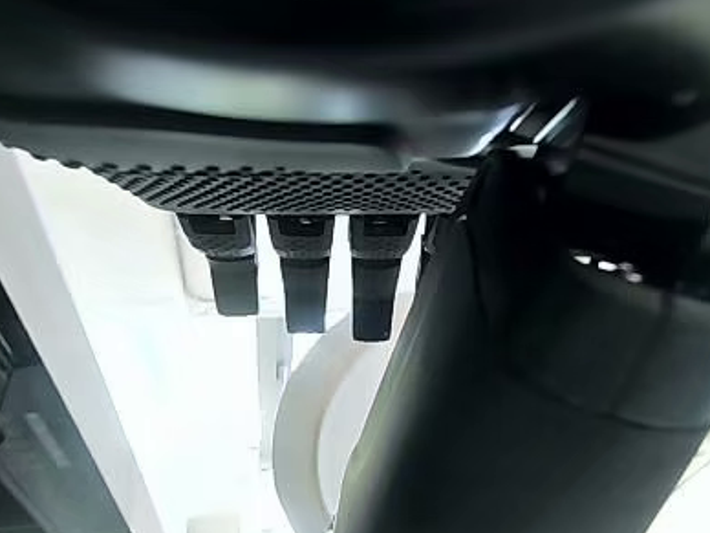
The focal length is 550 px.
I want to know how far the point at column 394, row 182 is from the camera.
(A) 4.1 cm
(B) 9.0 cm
(B) 9.0 cm
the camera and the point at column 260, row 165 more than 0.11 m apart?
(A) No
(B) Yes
(A) No
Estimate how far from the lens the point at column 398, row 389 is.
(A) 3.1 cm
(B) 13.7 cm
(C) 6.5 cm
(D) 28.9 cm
(C) 6.5 cm
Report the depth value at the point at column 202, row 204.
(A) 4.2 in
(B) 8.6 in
(A) 4.2 in
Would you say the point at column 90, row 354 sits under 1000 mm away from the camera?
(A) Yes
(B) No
(A) Yes
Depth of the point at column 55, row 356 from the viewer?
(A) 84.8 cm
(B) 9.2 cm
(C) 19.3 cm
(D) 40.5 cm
(D) 40.5 cm
